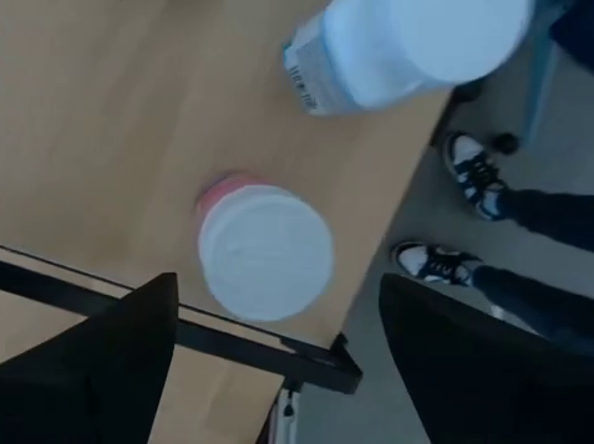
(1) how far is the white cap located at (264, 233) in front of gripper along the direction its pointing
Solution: 1.1 cm
